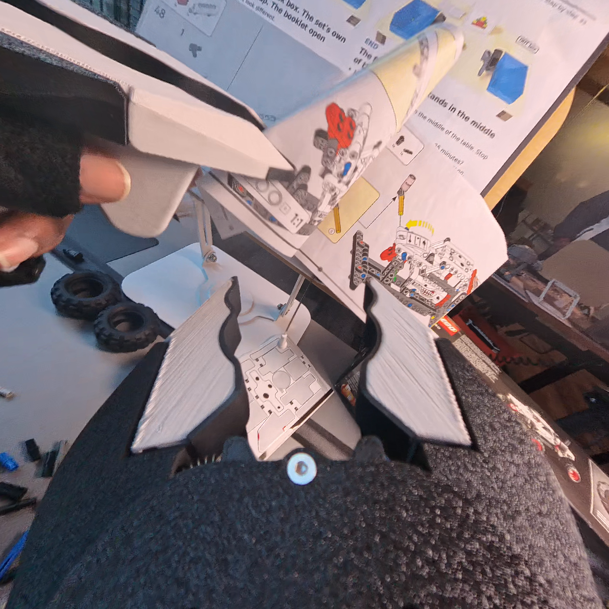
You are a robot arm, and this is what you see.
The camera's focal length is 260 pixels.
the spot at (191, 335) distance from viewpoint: 0.092 m
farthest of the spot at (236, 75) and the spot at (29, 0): The spot at (236, 75)
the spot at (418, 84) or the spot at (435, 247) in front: The spot at (418, 84)
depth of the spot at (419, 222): 0.198 m
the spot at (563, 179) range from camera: 2.665 m
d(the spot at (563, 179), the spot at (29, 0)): 3.990 m
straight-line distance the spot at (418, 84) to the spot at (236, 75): 0.166 m
